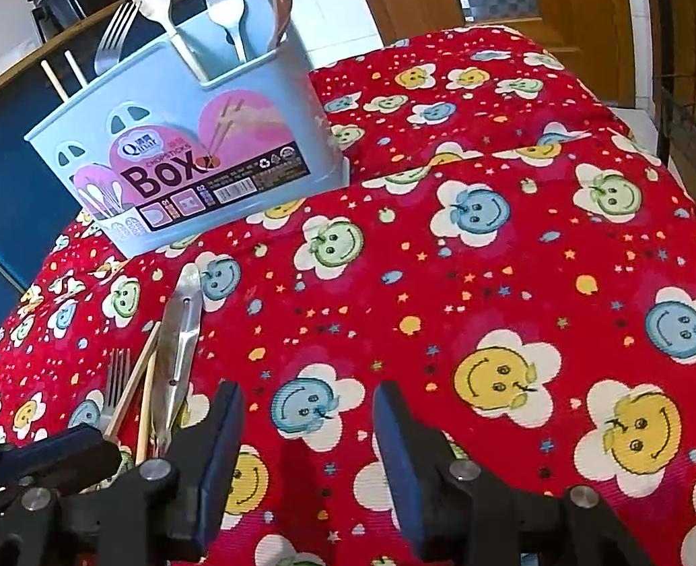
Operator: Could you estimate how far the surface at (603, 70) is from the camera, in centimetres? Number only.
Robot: 104.4
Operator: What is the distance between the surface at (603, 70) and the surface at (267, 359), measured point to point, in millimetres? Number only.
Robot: 1443
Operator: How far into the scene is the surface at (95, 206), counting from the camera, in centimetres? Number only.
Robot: 25.5
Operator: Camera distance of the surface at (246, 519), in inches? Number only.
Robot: 5.2
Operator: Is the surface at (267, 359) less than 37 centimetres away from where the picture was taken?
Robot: Yes
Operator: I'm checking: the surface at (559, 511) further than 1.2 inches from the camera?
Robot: Yes
